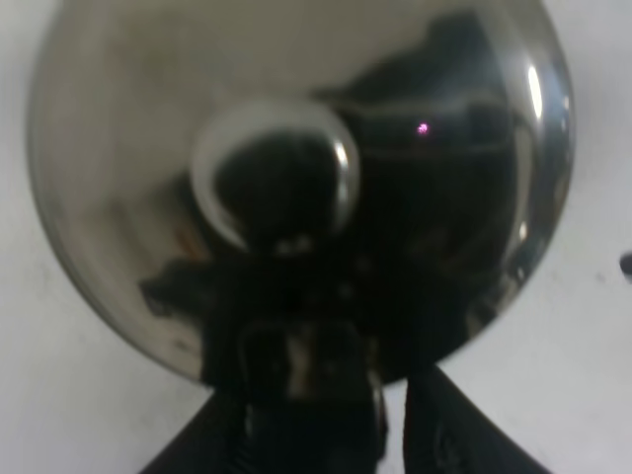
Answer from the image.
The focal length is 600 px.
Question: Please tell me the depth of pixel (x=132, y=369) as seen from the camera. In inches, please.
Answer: 7.2

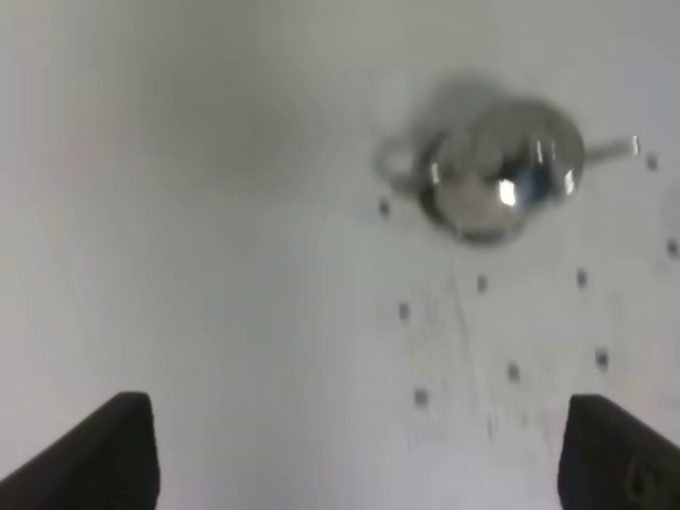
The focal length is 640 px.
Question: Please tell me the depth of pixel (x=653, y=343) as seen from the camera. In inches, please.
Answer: 19.1

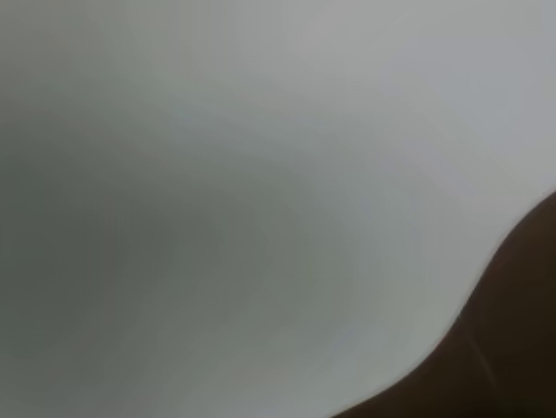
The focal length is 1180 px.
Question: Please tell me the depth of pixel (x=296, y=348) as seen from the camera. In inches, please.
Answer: 11.1

